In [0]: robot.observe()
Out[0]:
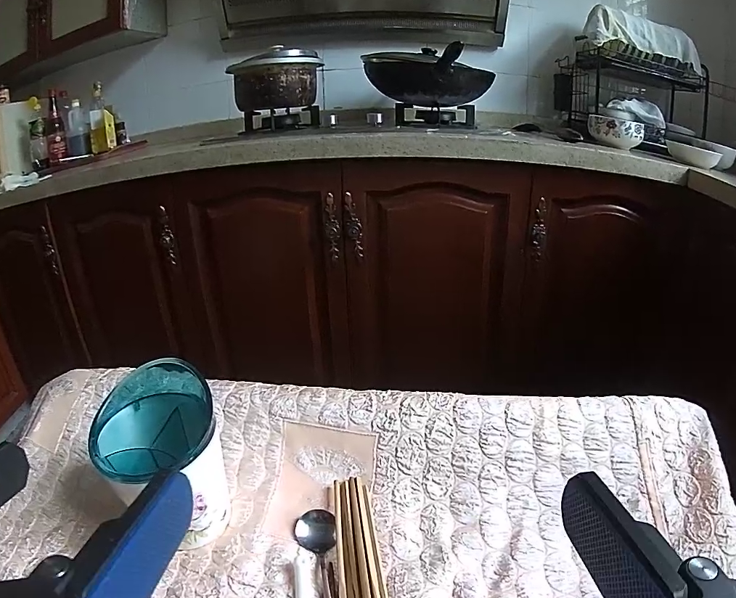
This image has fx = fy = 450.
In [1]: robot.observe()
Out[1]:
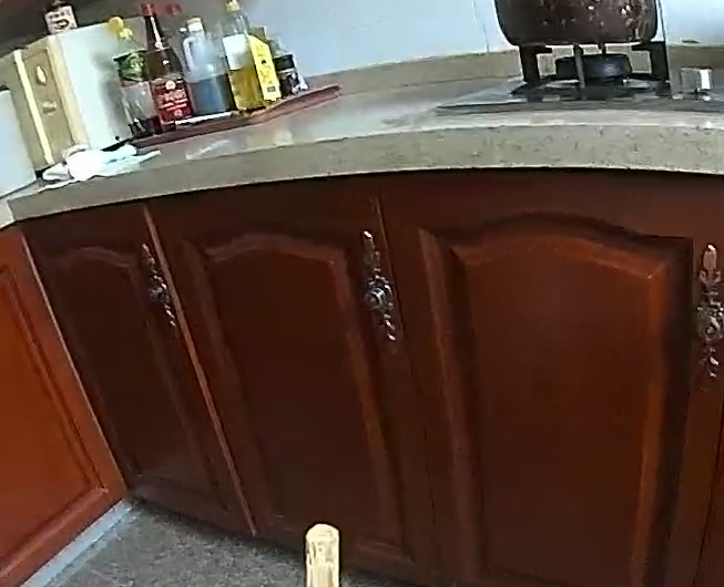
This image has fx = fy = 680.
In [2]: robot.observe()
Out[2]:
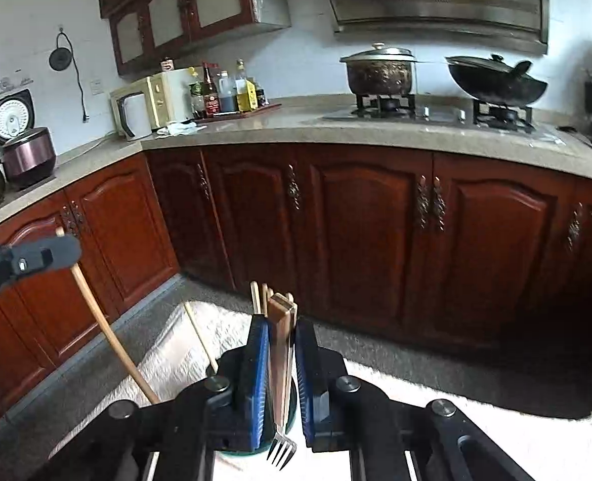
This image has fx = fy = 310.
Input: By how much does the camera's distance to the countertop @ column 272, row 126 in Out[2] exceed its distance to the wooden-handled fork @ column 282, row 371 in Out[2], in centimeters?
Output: 78.0cm
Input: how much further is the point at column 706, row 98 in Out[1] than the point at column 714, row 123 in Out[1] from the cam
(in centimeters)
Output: 9.1cm
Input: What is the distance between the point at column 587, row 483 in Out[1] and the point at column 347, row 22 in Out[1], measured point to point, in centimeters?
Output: 98.9cm
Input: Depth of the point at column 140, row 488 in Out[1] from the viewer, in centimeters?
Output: 141.6cm
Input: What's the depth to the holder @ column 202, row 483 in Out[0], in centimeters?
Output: 32.8cm
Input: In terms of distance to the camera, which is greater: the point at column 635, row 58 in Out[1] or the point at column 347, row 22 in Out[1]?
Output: the point at column 347, row 22 in Out[1]
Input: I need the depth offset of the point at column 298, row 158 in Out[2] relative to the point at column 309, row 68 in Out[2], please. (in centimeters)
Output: -36.7cm
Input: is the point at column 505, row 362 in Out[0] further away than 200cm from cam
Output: no
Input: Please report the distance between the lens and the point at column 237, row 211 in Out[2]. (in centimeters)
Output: 115.6cm
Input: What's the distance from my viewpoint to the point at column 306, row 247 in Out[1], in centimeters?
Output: 89.0cm
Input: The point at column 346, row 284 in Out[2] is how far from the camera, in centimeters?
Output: 106.9cm
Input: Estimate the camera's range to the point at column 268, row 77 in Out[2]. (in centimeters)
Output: 139.5cm
